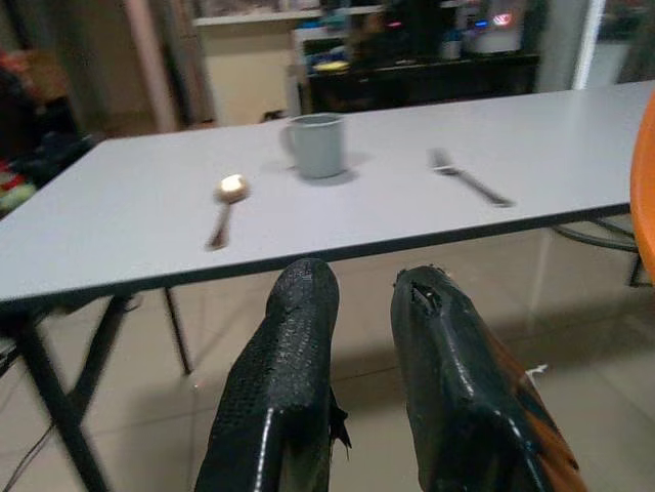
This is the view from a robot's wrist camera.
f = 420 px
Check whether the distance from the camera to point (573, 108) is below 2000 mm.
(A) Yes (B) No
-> (A) Yes
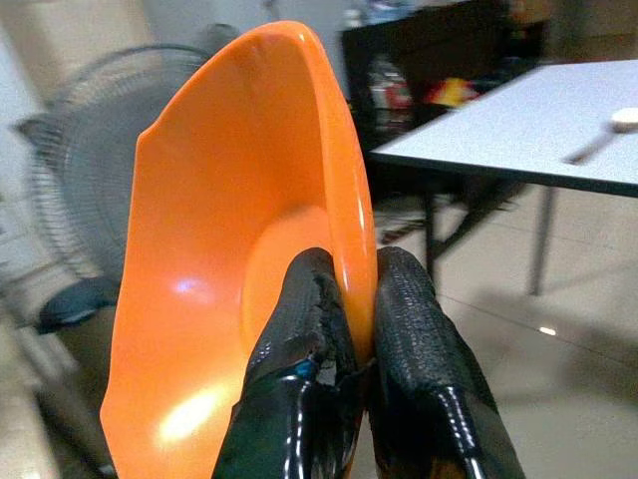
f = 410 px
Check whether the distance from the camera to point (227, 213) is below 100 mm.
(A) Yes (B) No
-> (B) No
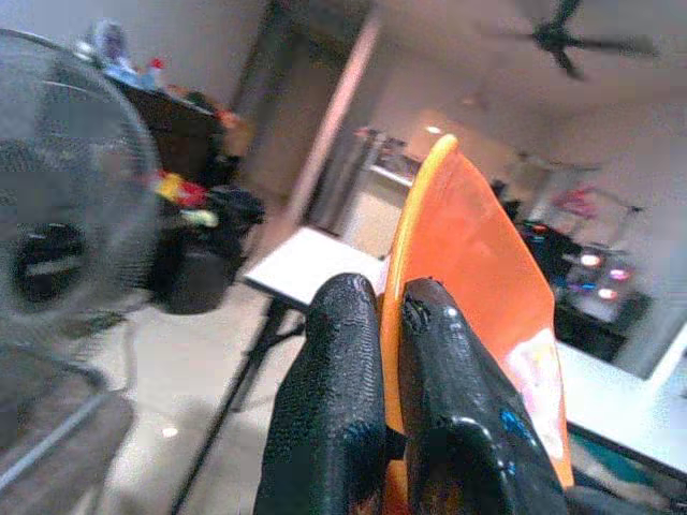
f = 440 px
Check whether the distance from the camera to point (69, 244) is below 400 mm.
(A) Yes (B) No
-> (B) No
